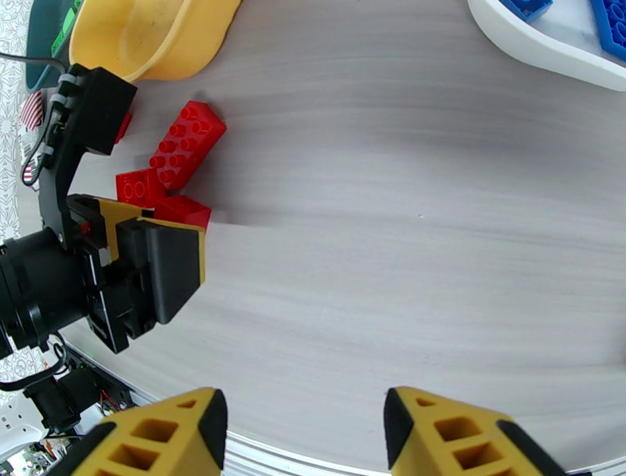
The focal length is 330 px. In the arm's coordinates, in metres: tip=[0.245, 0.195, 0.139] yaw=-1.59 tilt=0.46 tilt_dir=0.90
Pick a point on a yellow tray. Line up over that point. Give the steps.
Yellow tray: pixel (138, 38)
Where the gripper would land: (387, 280)
Offset right in the picture ≈ -0.222 m
Offset up in the picture ≈ 0.209 m
Picture right, in the arm's axes = (cos(yaw), sin(yaw)) = (cos(-1.59), sin(-1.59)) = (-0.019, -1.000)
Picture up, in the arm's axes = (-sin(yaw), cos(yaw)) = (1.000, -0.019)
Move = offset right × picture right + offset up × picture up = -0.222 × (-0.019, -1.000) + 0.209 × (1.000, -0.019) = (0.213, 0.218) m
Target = tip + move = (0.245, 0.195) + (0.213, 0.218) = (0.458, 0.413) m
Distance to move = √(0.213² + 0.218²) = 0.305 m
Lined up already (within 0.02 m)? 0.305 ≥ 0.02, so no
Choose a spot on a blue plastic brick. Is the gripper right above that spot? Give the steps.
Blue plastic brick: pixel (529, 10)
Where the gripper would land: (387, 280)
Offset right in the picture ≈ 0.094 m
Offset up in the picture ≈ 0.173 m
Picture right, in the arm's axes = (cos(yaw), sin(yaw)) = (cos(-1.59), sin(-1.59)) = (-0.019, -1.000)
Picture up, in the arm's axes = (-sin(yaw), cos(yaw)) = (1.000, -0.019)
Move = offset right × picture right + offset up × picture up = 0.094 × (-0.019, -1.000) + 0.173 × (1.000, -0.019) = (0.171, -0.097) m
Target = tip + move = (0.245, 0.195) + (0.171, -0.097) = (0.416, 0.098) m
Distance to move = √(0.171² + (-0.097)²) = 0.197 m
Lined up (within 0.02 m)? 0.197 ≥ 0.02, so no
